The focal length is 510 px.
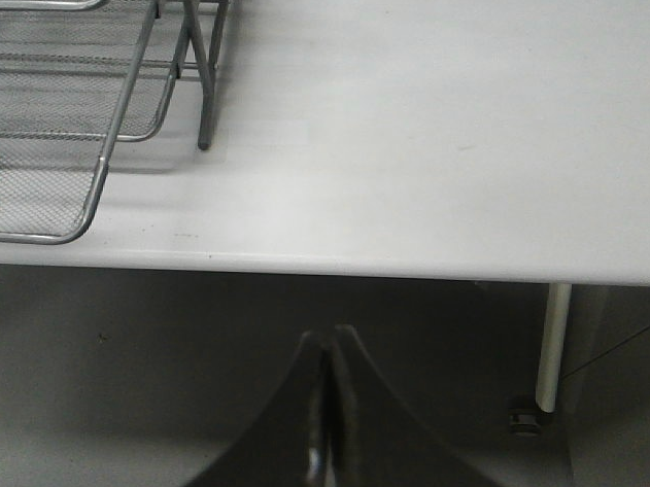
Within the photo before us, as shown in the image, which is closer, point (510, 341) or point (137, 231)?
point (137, 231)

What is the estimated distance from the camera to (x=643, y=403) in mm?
688

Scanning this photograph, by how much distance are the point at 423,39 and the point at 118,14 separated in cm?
33.1

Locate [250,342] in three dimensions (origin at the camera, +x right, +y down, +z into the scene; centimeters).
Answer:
(-16.9, 22.4, 115.9)

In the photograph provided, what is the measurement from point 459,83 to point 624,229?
0.206 metres

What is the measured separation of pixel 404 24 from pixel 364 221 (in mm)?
256

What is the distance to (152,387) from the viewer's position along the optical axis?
1132 mm

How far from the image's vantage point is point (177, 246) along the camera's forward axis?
0.429m

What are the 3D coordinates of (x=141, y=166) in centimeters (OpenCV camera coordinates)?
(-16.9, -7.1, 46.7)

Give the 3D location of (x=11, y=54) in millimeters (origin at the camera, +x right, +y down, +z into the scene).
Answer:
(-323, -196, 522)

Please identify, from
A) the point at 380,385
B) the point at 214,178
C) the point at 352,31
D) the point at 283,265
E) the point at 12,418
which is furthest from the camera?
the point at 12,418

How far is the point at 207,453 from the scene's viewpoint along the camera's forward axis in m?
1.076

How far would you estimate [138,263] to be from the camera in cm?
42.8

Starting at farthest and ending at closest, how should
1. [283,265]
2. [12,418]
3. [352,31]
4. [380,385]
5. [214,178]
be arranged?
1. [12,418]
2. [352,31]
3. [214,178]
4. [283,265]
5. [380,385]

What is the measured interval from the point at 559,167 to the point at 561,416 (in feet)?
2.340

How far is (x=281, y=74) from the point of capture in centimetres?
52.1

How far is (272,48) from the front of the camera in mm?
539

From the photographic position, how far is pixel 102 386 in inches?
44.77

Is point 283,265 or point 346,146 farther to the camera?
point 346,146

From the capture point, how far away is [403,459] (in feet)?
0.215

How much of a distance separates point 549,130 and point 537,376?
0.750 meters

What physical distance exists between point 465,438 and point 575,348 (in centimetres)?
32.4

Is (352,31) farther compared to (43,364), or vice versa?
(43,364)
